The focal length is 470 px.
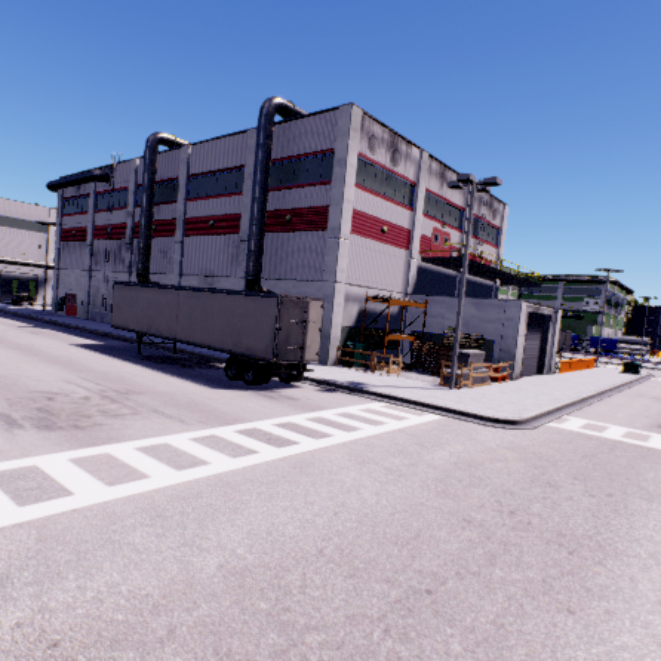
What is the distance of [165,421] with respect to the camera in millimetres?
13304

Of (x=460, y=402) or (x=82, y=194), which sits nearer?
(x=460, y=402)

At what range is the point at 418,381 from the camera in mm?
24573

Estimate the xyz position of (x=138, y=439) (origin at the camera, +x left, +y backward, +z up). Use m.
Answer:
(4.63, -11.47, -2.64)

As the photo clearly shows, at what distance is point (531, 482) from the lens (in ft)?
35.7

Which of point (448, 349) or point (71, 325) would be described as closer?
point (448, 349)

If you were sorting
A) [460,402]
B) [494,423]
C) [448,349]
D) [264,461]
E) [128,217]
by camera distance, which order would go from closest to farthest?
[264,461] < [494,423] < [460,402] < [448,349] < [128,217]

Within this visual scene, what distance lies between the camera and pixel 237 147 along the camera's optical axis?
111 feet

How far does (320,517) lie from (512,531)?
3360mm

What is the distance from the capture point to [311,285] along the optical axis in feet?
94.7

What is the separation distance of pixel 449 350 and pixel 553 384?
6769 mm

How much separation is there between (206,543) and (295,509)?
1865 mm

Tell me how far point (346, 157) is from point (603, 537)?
2352 cm

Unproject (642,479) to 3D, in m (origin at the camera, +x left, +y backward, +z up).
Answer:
(-7.98, -11.91, -3.81)

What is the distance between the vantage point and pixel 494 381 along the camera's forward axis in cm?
2713

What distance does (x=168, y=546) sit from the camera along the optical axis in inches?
264

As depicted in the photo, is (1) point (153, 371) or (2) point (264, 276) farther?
(2) point (264, 276)

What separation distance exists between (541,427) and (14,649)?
16.6 meters

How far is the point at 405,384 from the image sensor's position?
23041mm

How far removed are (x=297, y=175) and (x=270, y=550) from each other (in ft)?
87.4

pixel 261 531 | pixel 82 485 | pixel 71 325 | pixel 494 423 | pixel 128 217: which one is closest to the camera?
pixel 261 531

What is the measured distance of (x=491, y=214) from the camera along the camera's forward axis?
43.6 metres

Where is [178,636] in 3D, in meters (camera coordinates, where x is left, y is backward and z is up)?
(1.59, -4.92, -3.21)
